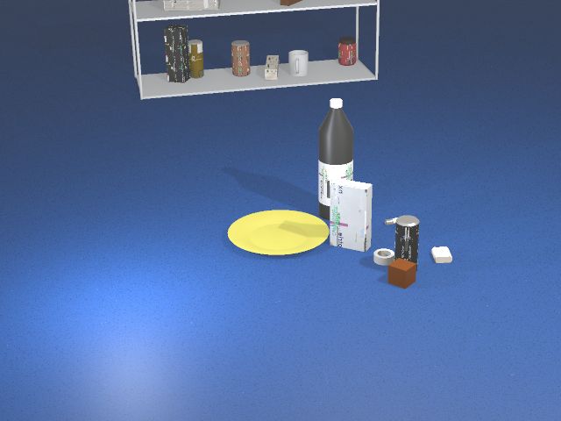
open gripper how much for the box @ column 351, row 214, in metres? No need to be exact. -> 0.1
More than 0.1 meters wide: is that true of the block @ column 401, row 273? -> No.
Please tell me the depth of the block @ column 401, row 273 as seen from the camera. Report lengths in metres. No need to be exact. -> 2.2
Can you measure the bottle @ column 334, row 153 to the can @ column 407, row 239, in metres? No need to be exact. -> 0.4
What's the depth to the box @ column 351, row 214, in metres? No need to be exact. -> 2.4
